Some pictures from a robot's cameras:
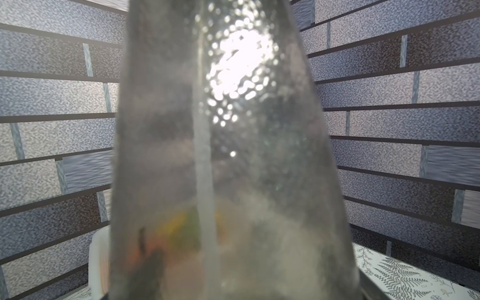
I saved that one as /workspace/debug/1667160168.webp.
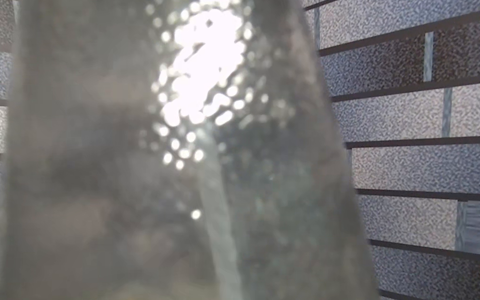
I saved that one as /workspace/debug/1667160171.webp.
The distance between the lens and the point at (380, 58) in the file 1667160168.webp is 51.4 cm.
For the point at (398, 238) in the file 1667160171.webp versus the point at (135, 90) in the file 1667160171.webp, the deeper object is the point at (398, 238) in the file 1667160171.webp.
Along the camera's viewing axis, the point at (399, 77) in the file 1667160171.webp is 60.7 cm out.
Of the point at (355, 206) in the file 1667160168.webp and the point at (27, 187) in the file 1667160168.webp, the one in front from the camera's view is the point at (27, 187) in the file 1667160168.webp.
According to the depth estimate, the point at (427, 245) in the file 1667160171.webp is 57.7 cm from the camera.
